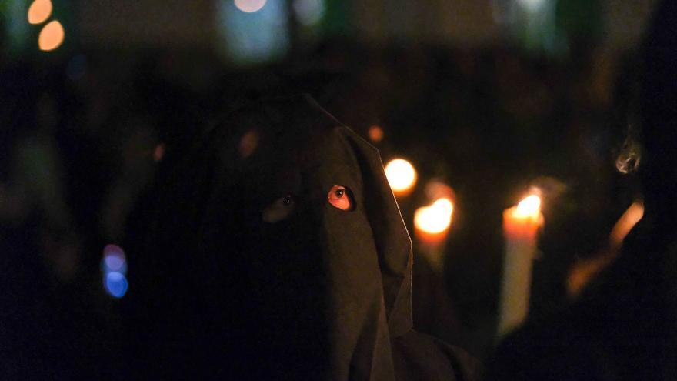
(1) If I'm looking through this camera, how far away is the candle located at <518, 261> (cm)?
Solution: 112.2 cm
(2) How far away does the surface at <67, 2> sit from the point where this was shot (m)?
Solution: 0.993 m
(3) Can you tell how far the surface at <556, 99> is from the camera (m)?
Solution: 1.150 m
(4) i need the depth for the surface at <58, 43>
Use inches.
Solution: 39.5 in
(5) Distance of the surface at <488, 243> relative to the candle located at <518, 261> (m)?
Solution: 0.041 m
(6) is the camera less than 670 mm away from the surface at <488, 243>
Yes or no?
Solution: no
